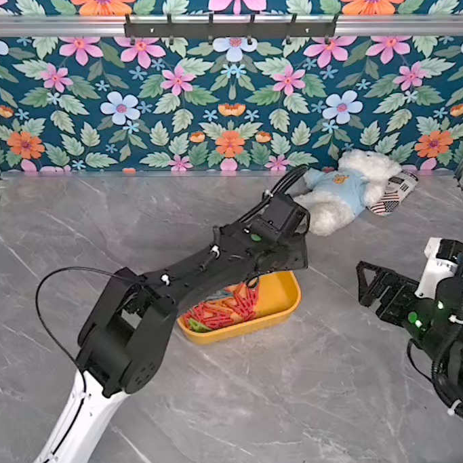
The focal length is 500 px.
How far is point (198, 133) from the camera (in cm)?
117.7
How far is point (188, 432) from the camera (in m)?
0.85
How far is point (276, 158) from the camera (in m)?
1.23
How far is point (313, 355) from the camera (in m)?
0.93
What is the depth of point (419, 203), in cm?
117.3
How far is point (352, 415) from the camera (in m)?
0.86
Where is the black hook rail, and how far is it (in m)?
(137, 28), 0.934 m
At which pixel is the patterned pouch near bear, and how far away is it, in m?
(398, 186), 1.159 m
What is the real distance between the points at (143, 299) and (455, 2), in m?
0.81
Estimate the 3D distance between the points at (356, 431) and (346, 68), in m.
0.71
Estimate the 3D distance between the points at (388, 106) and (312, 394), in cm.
65.2
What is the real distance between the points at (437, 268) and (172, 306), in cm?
37.8
